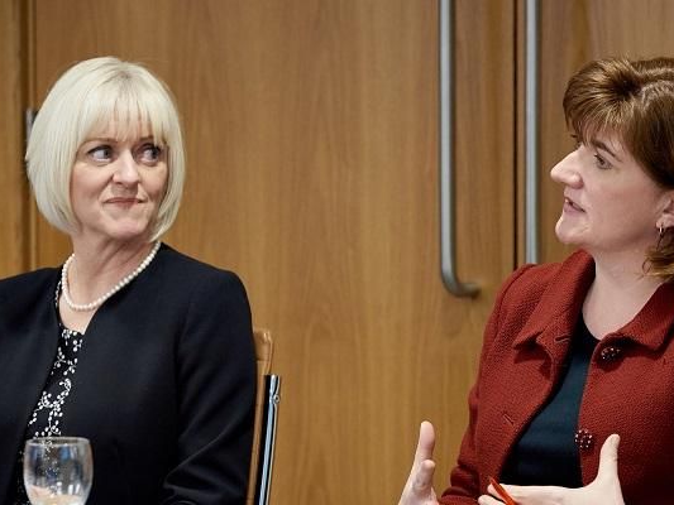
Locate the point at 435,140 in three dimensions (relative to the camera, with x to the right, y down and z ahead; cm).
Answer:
(21, -24, 620)

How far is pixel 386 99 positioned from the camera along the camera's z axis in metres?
6.31

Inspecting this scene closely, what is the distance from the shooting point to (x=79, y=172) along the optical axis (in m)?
4.58

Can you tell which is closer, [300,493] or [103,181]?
[103,181]

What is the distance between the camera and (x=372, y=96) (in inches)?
250

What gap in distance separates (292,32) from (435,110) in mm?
474

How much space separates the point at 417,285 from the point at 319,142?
1.40 feet

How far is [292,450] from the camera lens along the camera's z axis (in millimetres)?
6606

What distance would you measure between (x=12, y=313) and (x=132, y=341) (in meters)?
0.31

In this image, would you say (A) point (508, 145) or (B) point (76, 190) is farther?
(A) point (508, 145)

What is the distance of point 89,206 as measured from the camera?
4616 mm

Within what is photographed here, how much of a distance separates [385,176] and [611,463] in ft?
9.37

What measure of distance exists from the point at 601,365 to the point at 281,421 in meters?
2.79

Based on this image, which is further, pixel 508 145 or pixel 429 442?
pixel 508 145

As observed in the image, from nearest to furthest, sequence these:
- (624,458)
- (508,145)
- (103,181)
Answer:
(624,458) < (103,181) < (508,145)

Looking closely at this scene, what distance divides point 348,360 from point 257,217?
415 millimetres

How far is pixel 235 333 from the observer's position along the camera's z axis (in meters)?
4.39

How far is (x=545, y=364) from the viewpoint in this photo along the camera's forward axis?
4010 mm

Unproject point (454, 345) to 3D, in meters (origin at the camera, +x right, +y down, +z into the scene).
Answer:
(0.26, 0.20, 6.25)

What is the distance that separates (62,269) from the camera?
189 inches

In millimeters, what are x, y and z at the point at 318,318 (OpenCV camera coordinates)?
(-43, 152, 6534)

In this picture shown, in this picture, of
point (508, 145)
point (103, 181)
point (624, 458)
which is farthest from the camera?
point (508, 145)

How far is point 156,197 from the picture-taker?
464 cm
